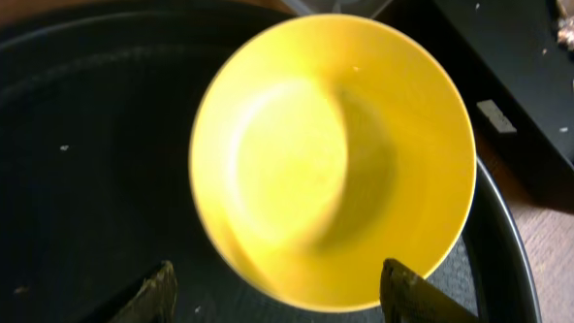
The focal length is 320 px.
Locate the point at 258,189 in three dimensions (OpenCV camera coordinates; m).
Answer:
(-0.015, 0.015, 0.165)

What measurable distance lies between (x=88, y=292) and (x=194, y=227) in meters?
0.06

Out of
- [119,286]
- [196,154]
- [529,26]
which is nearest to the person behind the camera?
[196,154]

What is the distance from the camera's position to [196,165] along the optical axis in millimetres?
129

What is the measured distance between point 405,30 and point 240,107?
0.11 meters

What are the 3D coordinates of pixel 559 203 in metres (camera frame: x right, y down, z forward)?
(0.161, 0.025, 0.187)

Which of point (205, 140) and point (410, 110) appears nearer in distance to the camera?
point (205, 140)

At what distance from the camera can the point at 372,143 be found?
17.5cm

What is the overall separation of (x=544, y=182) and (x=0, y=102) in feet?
0.97

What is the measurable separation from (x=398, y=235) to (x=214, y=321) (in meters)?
0.10

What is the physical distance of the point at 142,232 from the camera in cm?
15.8

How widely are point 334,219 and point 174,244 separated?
8.6cm

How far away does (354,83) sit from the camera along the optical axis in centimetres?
16.4

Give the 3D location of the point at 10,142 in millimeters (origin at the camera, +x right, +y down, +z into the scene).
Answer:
(-135, -9, 149)

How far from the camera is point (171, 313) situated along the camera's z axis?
0.09m

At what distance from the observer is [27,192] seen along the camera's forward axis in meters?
0.15

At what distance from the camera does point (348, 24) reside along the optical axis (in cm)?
13.8

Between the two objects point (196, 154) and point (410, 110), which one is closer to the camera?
point (196, 154)

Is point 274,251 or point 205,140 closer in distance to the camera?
point 205,140

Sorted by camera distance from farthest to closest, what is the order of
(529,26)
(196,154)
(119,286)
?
(529,26)
(119,286)
(196,154)

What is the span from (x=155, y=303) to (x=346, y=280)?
0.09 metres

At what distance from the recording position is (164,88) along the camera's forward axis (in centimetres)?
16.5

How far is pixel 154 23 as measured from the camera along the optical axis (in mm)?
160
